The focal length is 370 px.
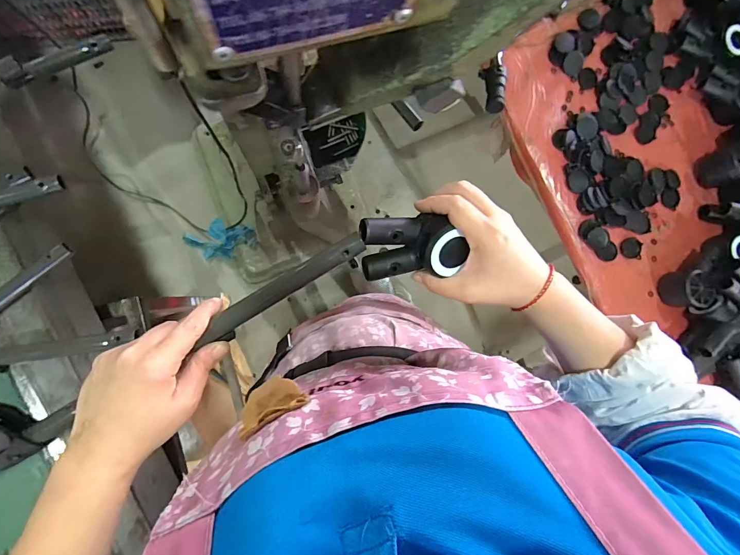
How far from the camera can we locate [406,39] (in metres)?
0.18

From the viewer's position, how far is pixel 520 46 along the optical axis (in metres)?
0.59

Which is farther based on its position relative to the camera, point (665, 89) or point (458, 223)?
point (665, 89)

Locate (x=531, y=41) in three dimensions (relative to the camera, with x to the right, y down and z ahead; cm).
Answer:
(26.4, -38.6, 59.6)

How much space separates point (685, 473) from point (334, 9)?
0.34 meters

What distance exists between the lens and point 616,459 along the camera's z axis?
0.588ft

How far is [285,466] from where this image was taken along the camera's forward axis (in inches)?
7.70

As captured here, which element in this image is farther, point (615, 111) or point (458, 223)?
point (615, 111)

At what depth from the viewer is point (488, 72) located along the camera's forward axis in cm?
51.9

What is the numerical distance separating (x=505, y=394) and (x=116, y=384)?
281mm

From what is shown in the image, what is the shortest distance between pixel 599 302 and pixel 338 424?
1.858ft

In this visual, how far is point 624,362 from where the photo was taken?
0.995 feet

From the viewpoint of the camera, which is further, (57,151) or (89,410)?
(57,151)

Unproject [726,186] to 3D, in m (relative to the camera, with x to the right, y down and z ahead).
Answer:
(0.603, -0.153, 0.610)

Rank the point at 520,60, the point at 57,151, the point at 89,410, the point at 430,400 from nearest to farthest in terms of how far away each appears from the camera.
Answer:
the point at 430,400, the point at 89,410, the point at 520,60, the point at 57,151

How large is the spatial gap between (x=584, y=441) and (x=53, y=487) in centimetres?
35.5

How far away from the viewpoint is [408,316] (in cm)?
53.4

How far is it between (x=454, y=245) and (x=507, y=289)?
59 millimetres

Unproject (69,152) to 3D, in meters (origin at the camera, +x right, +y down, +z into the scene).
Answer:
(-0.967, -0.402, 1.205)

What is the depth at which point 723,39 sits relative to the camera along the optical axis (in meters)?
0.60

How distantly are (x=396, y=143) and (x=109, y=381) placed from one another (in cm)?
133.8

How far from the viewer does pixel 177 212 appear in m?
1.29

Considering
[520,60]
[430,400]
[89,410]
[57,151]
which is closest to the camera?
[430,400]
